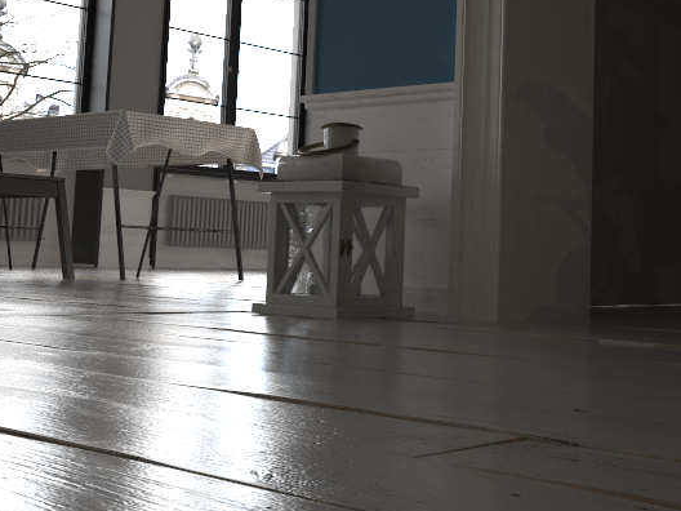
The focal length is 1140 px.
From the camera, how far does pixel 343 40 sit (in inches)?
125

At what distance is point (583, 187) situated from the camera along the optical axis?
302 cm

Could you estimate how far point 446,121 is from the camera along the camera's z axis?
9.52 feet

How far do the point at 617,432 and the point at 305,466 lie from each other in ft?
1.06

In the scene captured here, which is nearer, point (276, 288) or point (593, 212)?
point (276, 288)

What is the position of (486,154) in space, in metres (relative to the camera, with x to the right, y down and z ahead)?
(0.36, -0.25, 2.78)

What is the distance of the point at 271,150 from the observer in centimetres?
5182

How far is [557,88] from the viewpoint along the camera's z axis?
2920mm

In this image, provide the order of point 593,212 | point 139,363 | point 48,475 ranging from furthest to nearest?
point 593,212, point 139,363, point 48,475

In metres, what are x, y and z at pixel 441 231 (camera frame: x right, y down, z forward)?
(0.26, -0.06, 2.91)

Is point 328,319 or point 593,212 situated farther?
point 593,212

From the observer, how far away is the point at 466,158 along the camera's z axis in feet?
9.21

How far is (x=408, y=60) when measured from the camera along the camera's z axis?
3001mm

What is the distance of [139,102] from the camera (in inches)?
357

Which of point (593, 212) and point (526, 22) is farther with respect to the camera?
point (593, 212)

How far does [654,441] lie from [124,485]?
45cm

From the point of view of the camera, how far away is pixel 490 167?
277 centimetres

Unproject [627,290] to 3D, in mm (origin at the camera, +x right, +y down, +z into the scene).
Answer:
(1026, 130, 4050)

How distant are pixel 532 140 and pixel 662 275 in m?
1.62

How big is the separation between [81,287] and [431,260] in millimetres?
1910

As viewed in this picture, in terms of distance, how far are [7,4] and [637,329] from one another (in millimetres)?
42704

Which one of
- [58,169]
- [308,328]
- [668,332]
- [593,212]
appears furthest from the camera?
[58,169]

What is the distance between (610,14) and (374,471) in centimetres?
341
